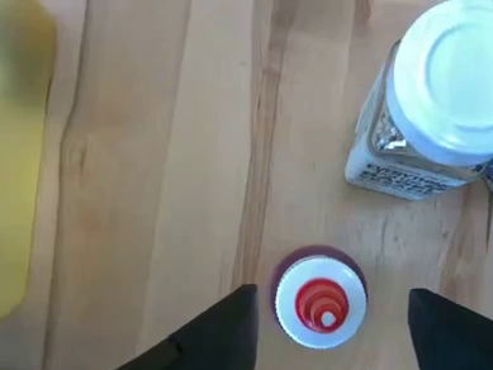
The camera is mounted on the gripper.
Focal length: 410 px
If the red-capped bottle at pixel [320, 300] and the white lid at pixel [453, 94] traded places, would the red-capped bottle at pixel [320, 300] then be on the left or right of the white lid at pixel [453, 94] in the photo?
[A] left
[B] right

B

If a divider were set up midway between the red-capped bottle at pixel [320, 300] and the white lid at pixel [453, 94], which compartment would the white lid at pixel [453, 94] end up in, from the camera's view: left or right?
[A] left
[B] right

B

